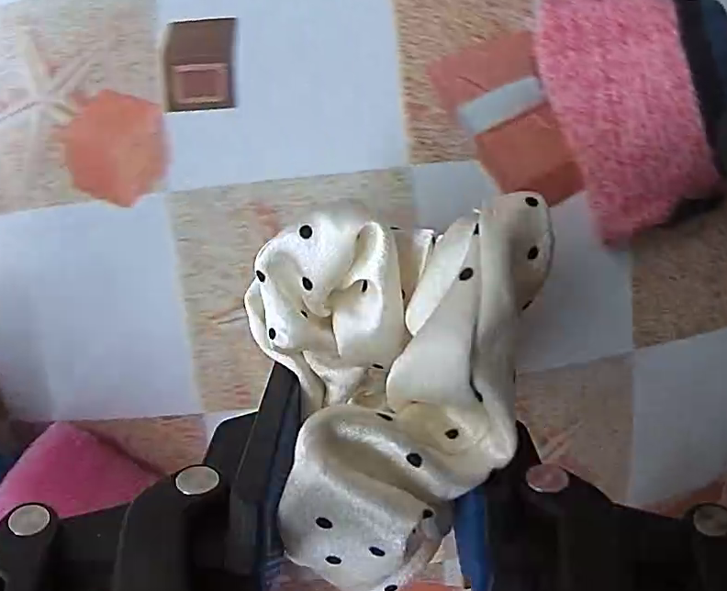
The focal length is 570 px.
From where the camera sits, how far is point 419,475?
0.081 m

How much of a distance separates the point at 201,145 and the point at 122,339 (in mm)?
58

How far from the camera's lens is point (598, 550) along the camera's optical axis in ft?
0.219

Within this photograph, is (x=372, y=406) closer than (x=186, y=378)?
Yes

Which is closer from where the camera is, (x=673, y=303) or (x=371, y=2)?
(x=371, y=2)

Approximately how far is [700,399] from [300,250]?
153mm

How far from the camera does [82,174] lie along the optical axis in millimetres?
137

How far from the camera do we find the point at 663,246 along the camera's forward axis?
0.158 metres

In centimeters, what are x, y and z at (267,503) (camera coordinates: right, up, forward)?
(-1.4, -3.1, 7.9)

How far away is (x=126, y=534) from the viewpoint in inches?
2.75

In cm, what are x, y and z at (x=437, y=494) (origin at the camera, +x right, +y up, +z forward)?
(1.1, -3.0, 8.2)

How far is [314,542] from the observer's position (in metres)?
0.080

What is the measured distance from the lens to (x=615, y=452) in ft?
0.554

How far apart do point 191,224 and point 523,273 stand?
89 mm

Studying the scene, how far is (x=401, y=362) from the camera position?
8.8cm

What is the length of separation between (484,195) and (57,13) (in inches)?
5.21

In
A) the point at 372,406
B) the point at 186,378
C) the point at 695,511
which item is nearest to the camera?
the point at 695,511
